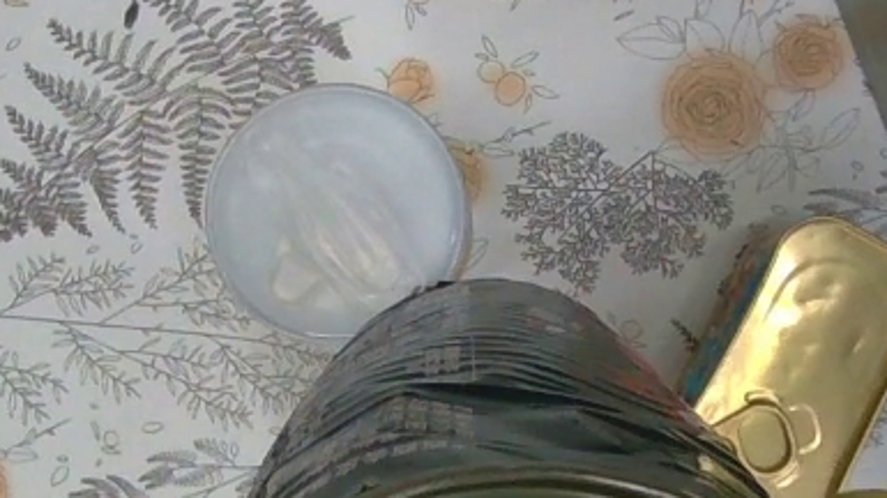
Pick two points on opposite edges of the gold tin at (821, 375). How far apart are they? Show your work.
Real size ≈ 5.8 cm
Edges: (715, 319), (880, 407)
Size in pixels = sqrt((880 - 715)^2 + (407 - 319)^2) = 187 px
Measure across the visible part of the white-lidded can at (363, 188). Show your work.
Real size ≈ 7.4 cm
Edges: (222, 271), (443, 143)
Size in pixels = sqrt((443 - 222)^2 + (271 - 143)^2) = 255 px
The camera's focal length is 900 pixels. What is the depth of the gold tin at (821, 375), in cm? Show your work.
Depth = focal length * real size / size in pixels = 900 * 5.8 / 187 = 27.9 cm
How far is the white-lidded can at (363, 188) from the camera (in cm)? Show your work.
Depth = focal length * real size / size in pixels = 900 * 7.4 / 255 = 26.1 cm
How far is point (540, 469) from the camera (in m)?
0.080
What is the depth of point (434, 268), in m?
0.258
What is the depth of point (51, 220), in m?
0.346
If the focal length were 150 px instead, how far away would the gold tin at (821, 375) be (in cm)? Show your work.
Depth = focal length * real size / size in pixels = 150 * 5.8 / 187 = 4.7 cm
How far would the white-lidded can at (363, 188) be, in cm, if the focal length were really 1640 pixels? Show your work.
Depth = focal length * real size / size in pixels = 1640 * 7.4 / 255 = 47.6 cm
